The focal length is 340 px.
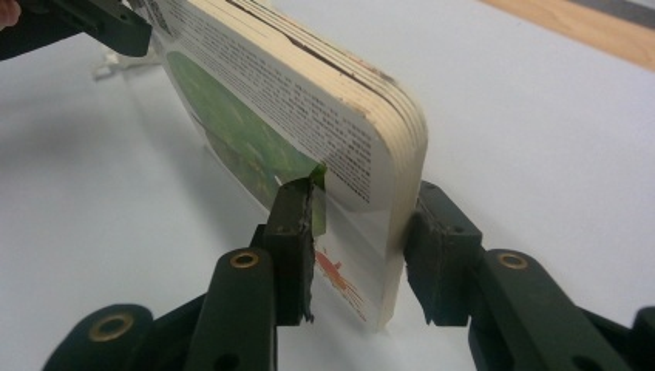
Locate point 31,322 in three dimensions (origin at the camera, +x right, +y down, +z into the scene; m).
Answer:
(-0.161, 0.075, 0.182)

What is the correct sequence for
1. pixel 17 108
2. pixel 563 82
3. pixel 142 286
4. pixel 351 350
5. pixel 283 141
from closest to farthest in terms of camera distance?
pixel 283 141 → pixel 351 350 → pixel 142 286 → pixel 563 82 → pixel 17 108

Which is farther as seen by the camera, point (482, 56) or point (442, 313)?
point (482, 56)

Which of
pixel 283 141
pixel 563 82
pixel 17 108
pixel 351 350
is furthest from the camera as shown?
pixel 17 108

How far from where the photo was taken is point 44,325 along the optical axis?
0.180m

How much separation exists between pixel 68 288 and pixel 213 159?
0.113 meters

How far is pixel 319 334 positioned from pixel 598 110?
0.242 meters

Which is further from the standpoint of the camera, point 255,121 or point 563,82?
point 563,82

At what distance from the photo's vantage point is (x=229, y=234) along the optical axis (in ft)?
0.664

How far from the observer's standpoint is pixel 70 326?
7.01 inches

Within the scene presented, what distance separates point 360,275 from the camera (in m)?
0.123

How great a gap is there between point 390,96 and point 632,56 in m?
0.351

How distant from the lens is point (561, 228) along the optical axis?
185mm

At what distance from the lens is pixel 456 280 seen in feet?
0.248

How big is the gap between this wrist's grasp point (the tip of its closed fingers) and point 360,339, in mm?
83

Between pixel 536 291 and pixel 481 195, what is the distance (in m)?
0.153

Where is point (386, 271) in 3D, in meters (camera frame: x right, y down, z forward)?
(0.017, 0.025, 0.097)

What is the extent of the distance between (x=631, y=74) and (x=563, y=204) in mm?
146

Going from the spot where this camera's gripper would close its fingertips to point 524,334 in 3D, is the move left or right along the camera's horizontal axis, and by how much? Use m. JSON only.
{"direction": "right", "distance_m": 0.022}

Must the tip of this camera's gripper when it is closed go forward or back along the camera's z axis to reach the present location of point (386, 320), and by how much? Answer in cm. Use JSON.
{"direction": "forward", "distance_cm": 4.2}

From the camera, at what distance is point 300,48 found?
8.1cm

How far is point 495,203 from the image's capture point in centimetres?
19.8

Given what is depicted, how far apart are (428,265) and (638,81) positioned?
28.4cm

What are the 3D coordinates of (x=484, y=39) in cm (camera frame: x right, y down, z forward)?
(14.0, -12.9, 29.6)

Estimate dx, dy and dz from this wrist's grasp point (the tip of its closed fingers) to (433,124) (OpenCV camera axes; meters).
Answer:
(0.067, -0.050, 0.128)

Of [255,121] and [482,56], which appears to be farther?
[482,56]

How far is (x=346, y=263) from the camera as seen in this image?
0.129m
